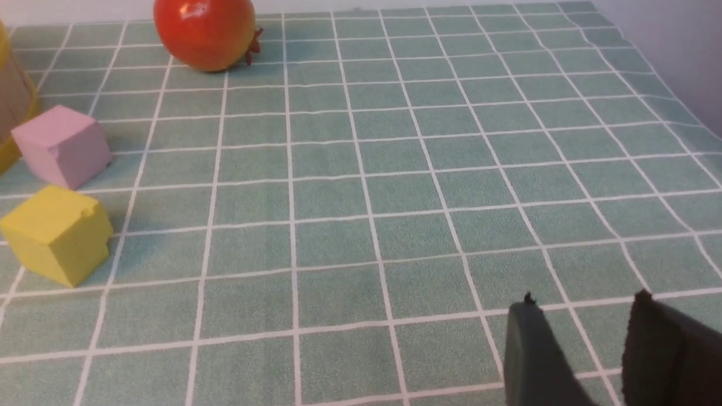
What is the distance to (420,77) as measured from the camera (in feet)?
1.496

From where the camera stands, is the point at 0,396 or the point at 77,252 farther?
the point at 77,252

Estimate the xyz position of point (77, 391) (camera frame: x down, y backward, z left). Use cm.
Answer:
(8.5, -24.0, 12.8)

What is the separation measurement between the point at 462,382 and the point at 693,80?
50.9 cm

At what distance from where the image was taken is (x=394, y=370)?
25.2 cm

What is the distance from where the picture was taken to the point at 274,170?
358 mm

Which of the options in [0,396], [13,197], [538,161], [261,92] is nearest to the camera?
[0,396]

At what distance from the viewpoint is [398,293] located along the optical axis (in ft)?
0.936

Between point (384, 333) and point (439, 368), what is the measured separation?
0.032m

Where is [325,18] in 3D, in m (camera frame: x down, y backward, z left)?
(-0.184, -0.532, 0.036)

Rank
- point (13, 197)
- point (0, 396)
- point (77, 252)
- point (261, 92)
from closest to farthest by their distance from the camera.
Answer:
point (0, 396)
point (77, 252)
point (13, 197)
point (261, 92)

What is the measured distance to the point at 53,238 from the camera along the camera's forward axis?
0.262m

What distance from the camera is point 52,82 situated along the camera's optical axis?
0.430 meters

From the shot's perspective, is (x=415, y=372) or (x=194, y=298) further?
(x=194, y=298)

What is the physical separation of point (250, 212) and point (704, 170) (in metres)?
0.314

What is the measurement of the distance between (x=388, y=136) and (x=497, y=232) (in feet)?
0.379

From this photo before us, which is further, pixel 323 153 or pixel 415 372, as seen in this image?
pixel 323 153

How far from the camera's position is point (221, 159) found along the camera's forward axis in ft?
1.197

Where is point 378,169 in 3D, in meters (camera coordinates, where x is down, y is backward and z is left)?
(-0.023, -0.363, -0.012)

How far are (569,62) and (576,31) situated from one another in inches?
2.69

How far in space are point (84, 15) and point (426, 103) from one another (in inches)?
13.17

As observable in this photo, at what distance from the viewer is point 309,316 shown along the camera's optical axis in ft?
0.894

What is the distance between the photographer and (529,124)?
0.409 meters
